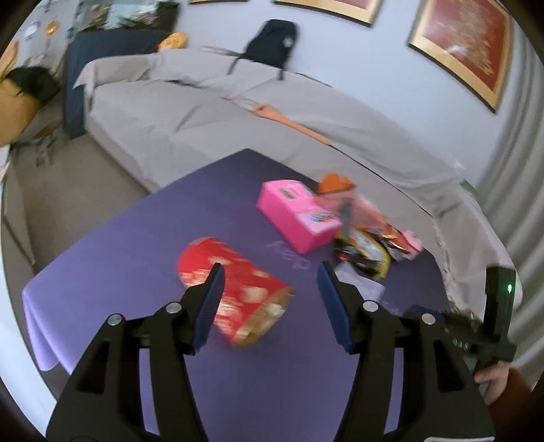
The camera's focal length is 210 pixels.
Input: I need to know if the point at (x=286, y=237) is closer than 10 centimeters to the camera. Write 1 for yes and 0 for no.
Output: 0
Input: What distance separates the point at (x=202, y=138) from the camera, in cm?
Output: 62.5 centimeters
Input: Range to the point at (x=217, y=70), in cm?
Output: 105.7 centimeters
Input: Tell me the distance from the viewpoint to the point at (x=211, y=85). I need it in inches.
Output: 43.7 inches
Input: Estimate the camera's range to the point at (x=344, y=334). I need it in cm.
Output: 6.6 centimeters
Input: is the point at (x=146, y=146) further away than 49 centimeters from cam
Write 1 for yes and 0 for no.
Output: 1
